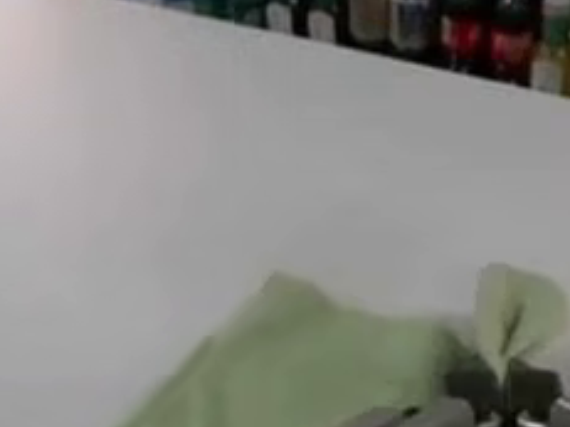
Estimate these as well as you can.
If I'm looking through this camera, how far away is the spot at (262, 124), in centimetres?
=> About 33.9 cm.
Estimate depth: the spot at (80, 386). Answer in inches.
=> About 9.2 in.
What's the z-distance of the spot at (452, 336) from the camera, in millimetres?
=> About 248 mm.
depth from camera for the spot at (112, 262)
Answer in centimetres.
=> About 27.5 cm.
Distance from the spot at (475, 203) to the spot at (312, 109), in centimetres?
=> About 9.3 cm.
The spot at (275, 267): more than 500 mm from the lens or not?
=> No.
